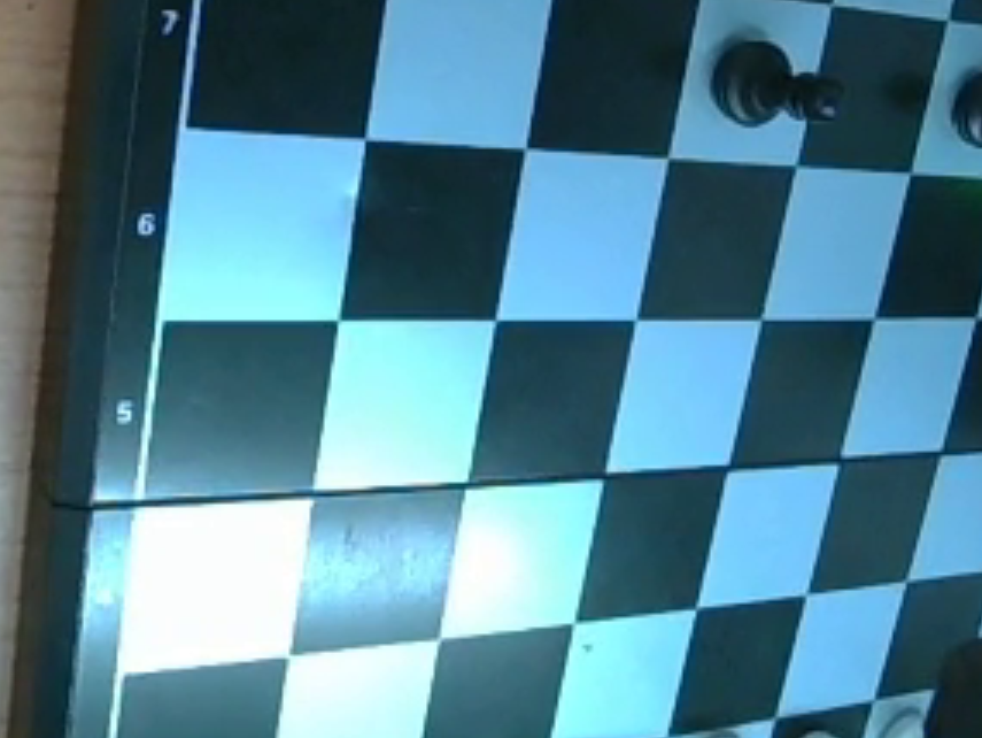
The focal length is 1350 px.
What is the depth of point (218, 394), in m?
0.23
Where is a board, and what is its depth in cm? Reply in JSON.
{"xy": [528, 422], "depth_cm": 25.4}
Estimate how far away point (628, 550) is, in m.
0.27
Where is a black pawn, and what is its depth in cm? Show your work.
Position in the image: (759, 84)
Edges: (711, 84), (839, 84)
Apparent size = 839 - 711 = 128 px
Actual size ~ 2.4 cm
Distance = focal length * actual size / apparent size = 1350 * 2.4 / 128 = 25.3 cm
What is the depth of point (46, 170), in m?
0.22
